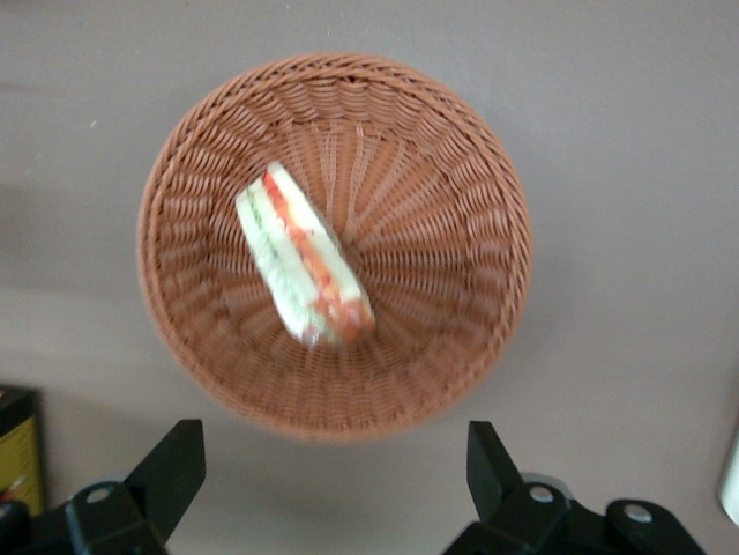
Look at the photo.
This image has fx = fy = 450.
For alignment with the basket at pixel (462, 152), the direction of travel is right.
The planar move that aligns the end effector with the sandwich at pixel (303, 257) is 3.1 cm left and 4.8 cm up.
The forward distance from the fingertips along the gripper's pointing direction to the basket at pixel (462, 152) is 18.7 cm.
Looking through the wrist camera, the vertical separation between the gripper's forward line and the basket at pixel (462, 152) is 12.0 cm up.
